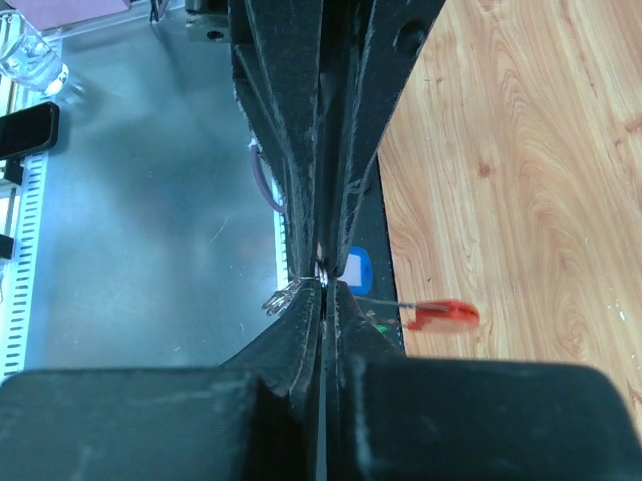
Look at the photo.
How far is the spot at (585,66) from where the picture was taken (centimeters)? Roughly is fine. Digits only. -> 49
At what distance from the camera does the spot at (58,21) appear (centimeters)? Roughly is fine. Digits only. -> 69
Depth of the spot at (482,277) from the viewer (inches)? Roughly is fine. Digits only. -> 18
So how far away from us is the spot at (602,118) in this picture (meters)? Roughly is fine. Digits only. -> 0.47
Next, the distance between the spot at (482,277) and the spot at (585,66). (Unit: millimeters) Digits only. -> 278
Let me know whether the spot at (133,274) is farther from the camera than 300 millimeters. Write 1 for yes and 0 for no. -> 1
